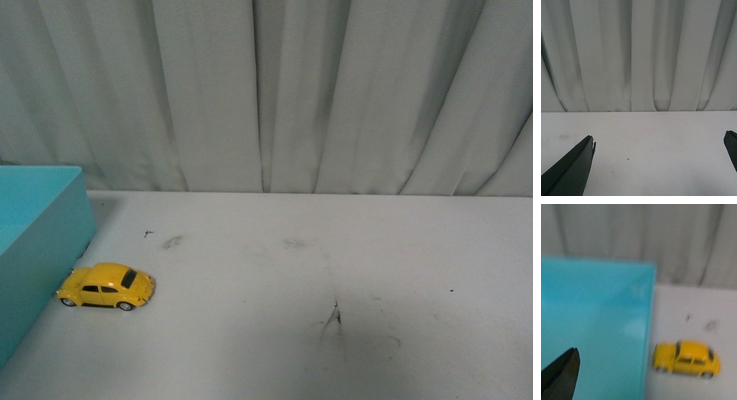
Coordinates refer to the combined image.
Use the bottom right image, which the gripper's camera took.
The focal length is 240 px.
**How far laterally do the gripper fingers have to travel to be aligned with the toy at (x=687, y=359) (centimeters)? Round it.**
right 5 cm

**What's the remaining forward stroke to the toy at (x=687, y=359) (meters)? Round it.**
roughly 0.18 m

